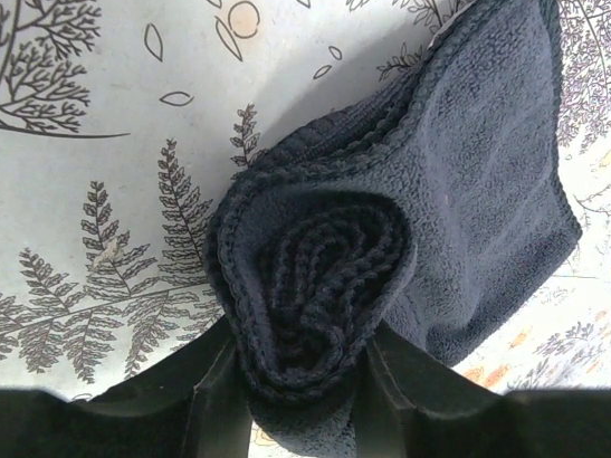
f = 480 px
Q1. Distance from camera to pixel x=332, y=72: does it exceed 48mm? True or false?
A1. True.

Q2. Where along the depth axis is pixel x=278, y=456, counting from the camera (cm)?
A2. The depth is 21.7cm.

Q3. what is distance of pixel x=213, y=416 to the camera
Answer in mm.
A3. Depth: 72mm.

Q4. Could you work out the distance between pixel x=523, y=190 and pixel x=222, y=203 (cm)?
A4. They're about 12.0cm apart.

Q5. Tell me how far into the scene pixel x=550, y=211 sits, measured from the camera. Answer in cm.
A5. About 20.3cm.

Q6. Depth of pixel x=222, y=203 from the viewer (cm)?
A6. Approximately 11.9cm.

